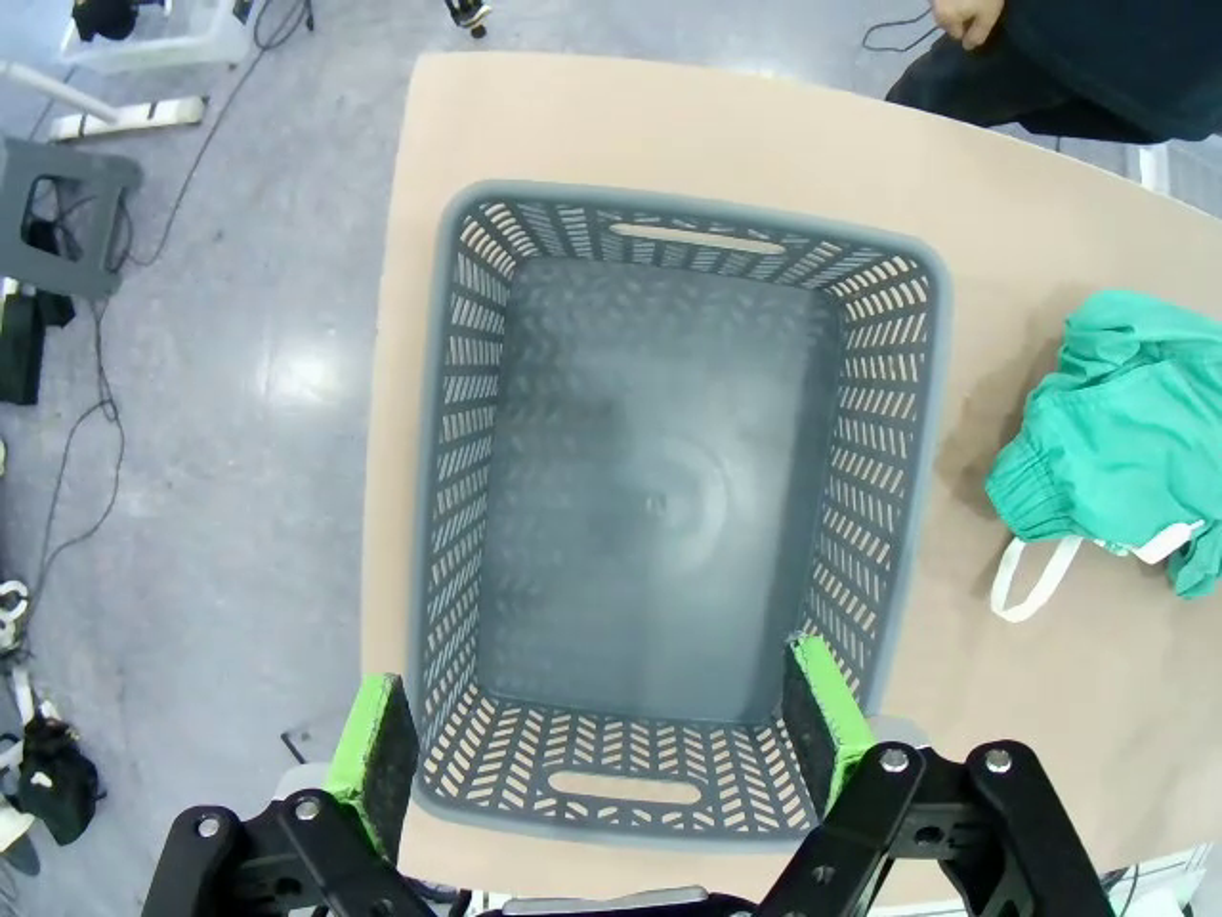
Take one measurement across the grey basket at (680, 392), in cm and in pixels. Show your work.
True size ≈ 21.9 cm
Edge pixels: (420, 496), (912, 542)
Size in the image = sqrt((912 - 420)^2 + (542 - 496)^2) = 494 px
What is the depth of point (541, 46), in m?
1.178
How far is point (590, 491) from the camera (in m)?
0.411
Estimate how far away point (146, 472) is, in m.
1.325
